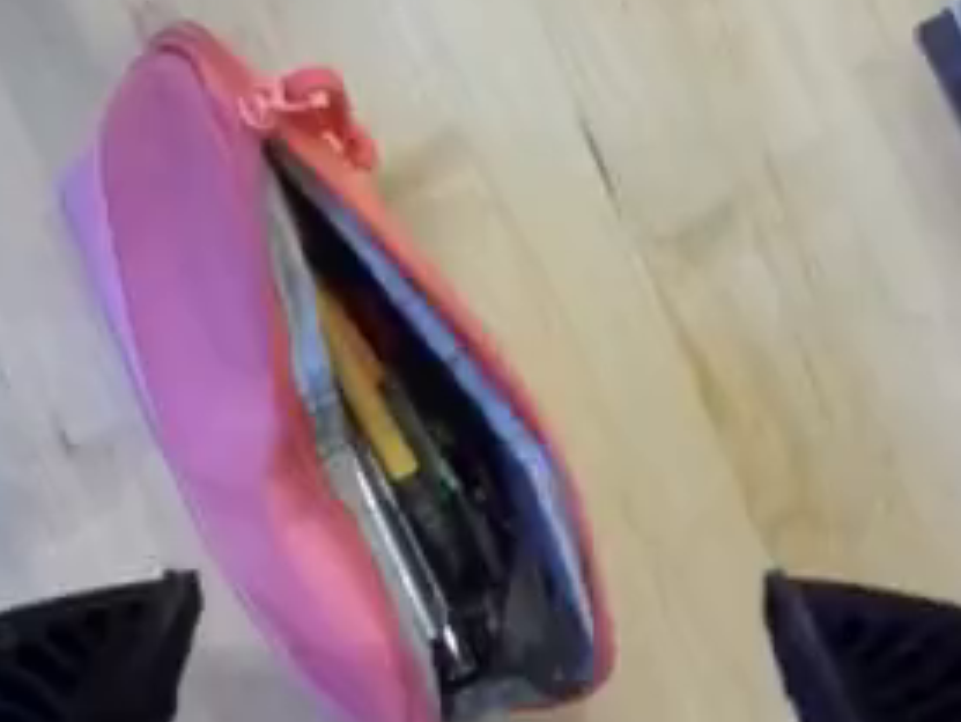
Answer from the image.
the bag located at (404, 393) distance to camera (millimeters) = 398
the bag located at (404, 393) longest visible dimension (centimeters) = 22.2
